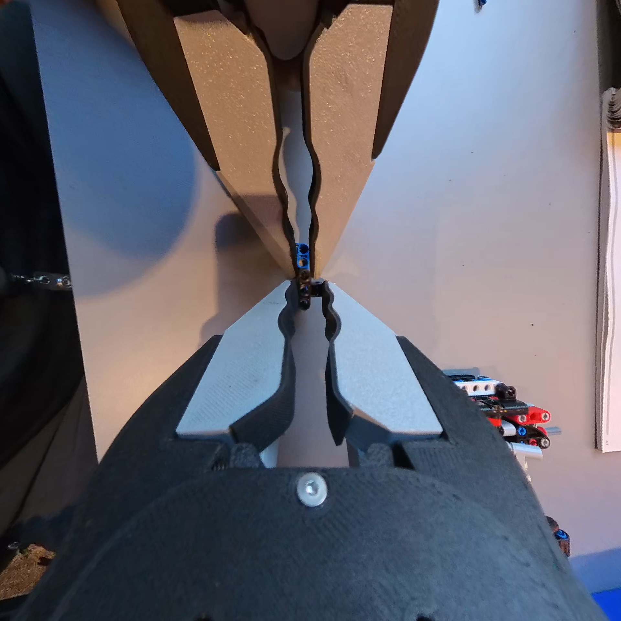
Measured from the camera, pixel 40,130 is 239 mm away.
Measured from the camera, pixel 429,31 is 80 mm away.
Measured from the camera, pixel 164,502 is 48 mm away.
Measured from the camera, pixel 572,186 is 194 mm away.
Measured from the camera, pixel 33,268 is 190 mm away.
Measured from the camera, pixel 580,51 is 195 mm away.
The depth of pixel 353,420 is 68 mm.
